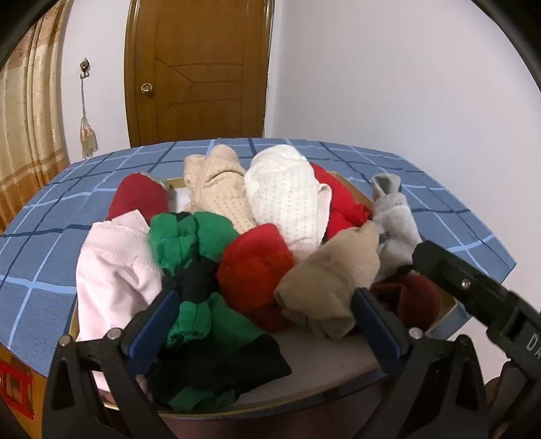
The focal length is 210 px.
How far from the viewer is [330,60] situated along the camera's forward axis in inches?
28.89

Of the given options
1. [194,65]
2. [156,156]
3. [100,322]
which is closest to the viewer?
[100,322]

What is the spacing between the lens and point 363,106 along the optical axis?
698 mm

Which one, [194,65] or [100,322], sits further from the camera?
[194,65]

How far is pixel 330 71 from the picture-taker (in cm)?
76.8

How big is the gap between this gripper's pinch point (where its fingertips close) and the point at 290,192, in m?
0.083

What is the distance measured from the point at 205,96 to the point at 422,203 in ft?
4.127

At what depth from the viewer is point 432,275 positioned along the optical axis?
8.2 cm

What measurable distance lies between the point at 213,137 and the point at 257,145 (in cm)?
91.4

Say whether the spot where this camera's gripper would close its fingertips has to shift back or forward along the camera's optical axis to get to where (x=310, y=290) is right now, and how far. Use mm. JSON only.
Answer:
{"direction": "back", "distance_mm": 22}

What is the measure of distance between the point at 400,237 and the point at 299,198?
0.092m

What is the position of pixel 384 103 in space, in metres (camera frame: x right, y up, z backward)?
(0.476, 0.505, -0.600)

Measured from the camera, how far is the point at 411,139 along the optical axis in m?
0.558

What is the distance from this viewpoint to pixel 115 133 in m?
0.884

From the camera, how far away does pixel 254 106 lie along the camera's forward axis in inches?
48.66

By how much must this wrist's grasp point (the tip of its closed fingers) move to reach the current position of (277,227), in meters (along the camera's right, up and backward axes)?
(0.010, 0.038, -0.038)

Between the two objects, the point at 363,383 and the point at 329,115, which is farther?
the point at 329,115

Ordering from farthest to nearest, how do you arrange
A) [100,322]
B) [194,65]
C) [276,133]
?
[276,133] > [194,65] > [100,322]

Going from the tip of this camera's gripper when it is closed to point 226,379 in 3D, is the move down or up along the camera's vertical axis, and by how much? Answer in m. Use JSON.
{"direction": "down", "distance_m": 0.038}

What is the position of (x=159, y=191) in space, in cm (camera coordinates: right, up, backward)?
(-12.2, 4.6, -21.7)

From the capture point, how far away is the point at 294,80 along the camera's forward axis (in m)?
1.021

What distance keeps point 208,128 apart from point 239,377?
4.513 ft

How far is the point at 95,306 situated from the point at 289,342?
13.4cm

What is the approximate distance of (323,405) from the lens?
97mm

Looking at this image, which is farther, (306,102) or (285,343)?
(306,102)

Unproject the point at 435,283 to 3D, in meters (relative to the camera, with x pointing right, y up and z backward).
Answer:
(0.091, -0.028, -0.080)

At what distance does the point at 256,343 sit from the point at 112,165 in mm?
515
